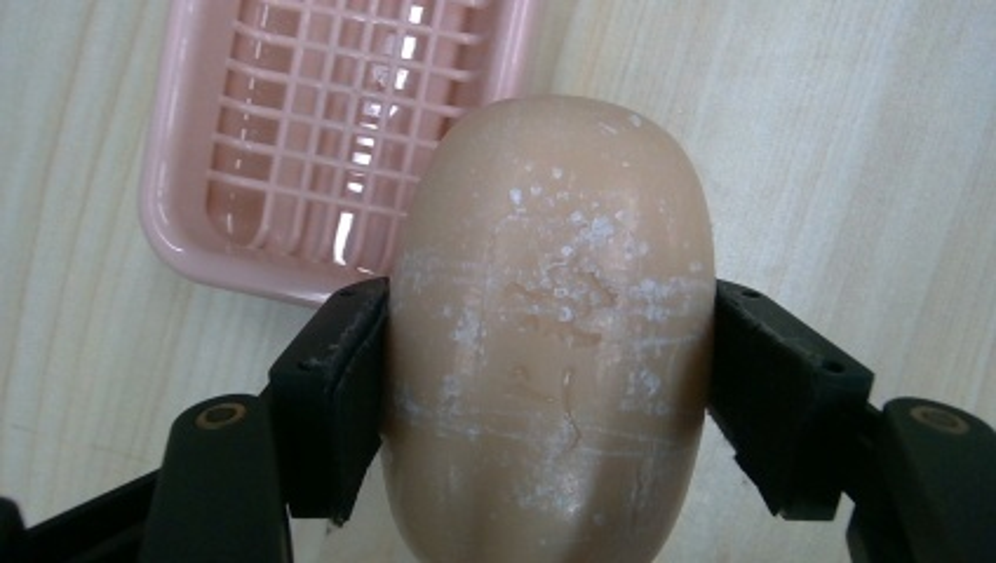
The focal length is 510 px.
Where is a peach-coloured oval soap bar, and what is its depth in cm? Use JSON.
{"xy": [555, 282], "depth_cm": 7.5}
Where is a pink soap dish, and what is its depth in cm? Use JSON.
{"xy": [315, 90], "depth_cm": 13.6}
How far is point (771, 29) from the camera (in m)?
0.145
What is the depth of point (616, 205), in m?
0.076
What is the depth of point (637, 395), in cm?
7.6
